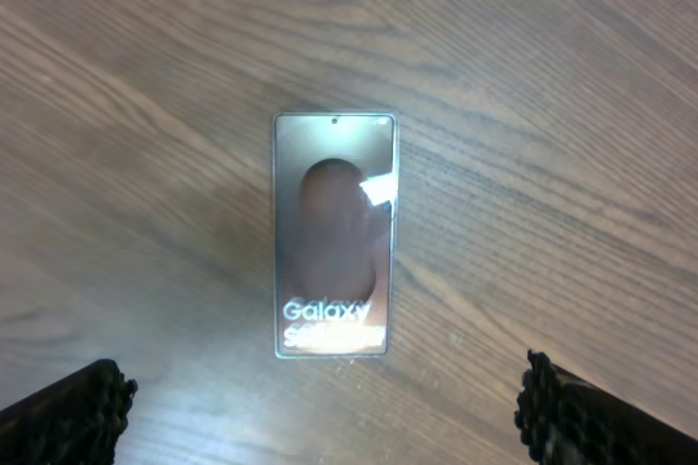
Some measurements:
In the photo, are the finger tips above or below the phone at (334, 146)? Below.
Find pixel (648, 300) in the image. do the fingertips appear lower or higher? Lower.
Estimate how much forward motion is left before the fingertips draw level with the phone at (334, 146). ~19.9 centimetres.
